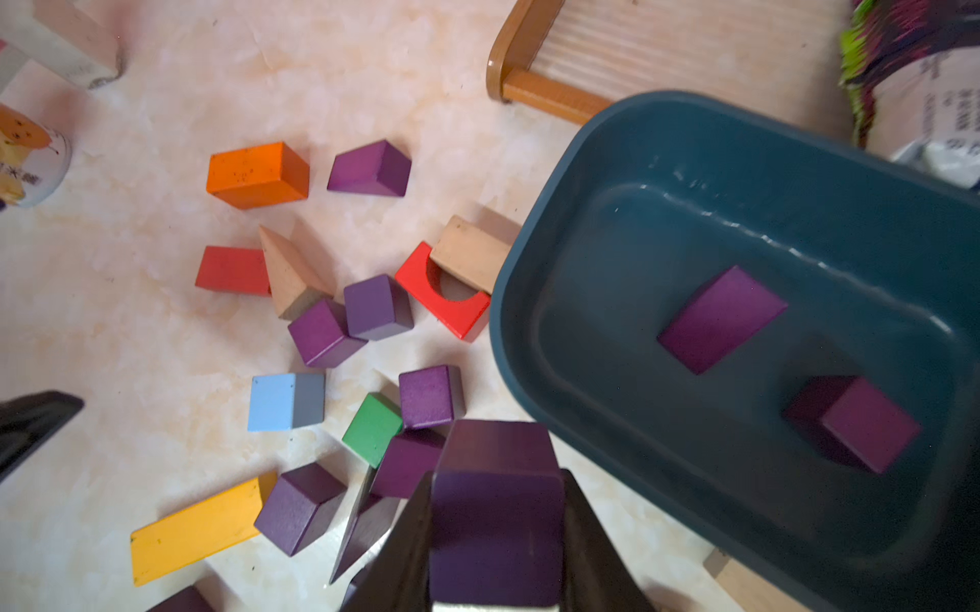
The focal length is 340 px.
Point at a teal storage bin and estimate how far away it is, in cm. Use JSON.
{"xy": [689, 187], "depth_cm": 20.9}
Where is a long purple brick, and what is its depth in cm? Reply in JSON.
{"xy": [859, 430], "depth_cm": 15.7}
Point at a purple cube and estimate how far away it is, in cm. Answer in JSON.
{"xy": [733, 307], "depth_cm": 17.4}
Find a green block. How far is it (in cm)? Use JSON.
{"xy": [375, 426], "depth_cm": 20.6}
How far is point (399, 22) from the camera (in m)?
0.289
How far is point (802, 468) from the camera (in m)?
0.181
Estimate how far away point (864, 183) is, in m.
0.155
